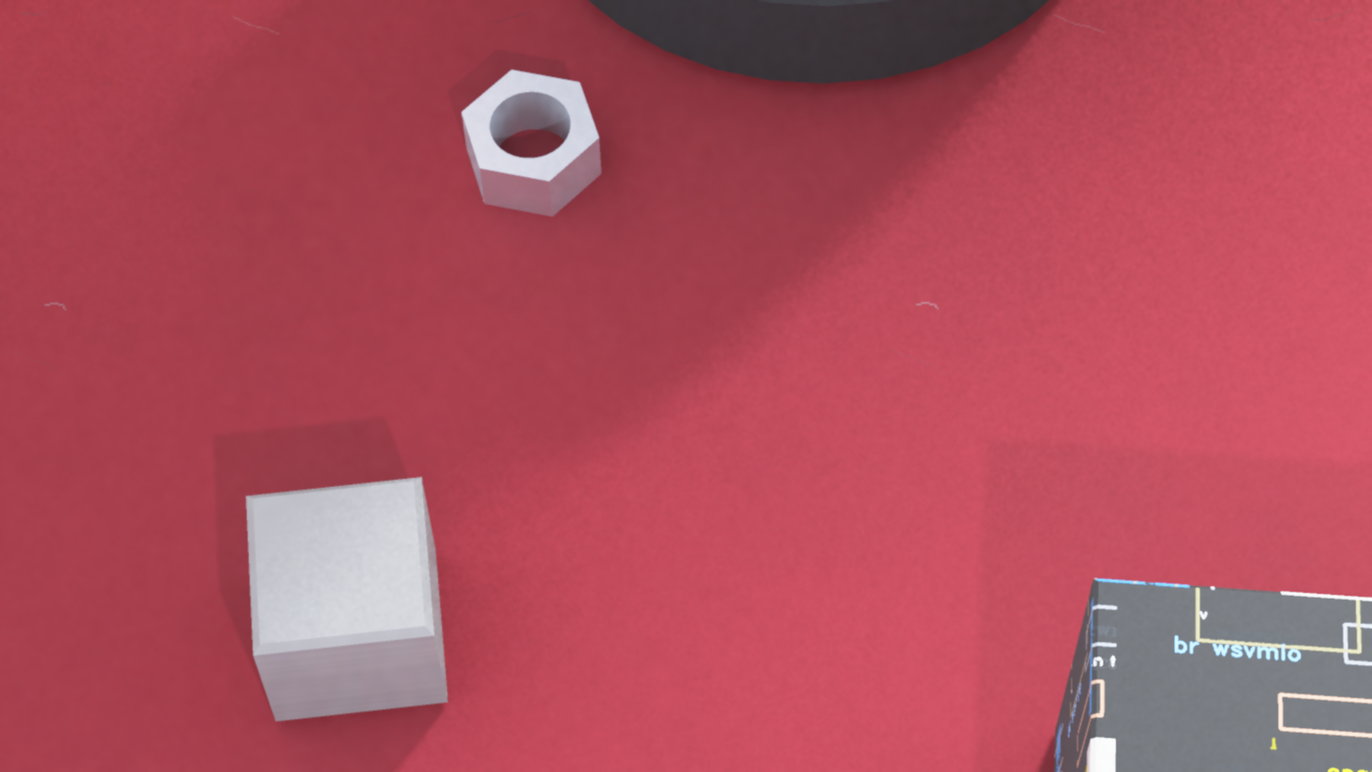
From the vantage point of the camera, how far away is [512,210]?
604 millimetres

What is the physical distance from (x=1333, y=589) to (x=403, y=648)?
181 mm

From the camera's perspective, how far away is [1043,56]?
0.622m

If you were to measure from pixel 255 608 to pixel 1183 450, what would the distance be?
0.187 m

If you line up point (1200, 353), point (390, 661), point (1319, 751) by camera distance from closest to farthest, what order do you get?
point (1319, 751), point (390, 661), point (1200, 353)

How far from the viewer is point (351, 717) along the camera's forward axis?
1.792 feet

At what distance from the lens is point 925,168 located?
0.608 meters

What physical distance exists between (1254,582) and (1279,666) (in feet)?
0.272

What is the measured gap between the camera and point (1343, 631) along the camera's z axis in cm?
48.0

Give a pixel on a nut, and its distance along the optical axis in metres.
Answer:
[525,112], 0.608 metres

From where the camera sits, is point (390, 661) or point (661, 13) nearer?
point (390, 661)

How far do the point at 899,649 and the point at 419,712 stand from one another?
93 millimetres

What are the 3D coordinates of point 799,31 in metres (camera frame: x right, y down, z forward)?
(0.024, -0.074, 0.599)

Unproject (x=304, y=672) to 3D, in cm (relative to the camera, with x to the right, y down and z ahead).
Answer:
(-7.0, 5.3, 52.7)

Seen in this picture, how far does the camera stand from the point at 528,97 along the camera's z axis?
60.4cm

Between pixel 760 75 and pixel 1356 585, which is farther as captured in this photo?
pixel 760 75

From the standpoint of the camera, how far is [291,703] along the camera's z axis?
53.8cm

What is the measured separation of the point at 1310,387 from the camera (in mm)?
580
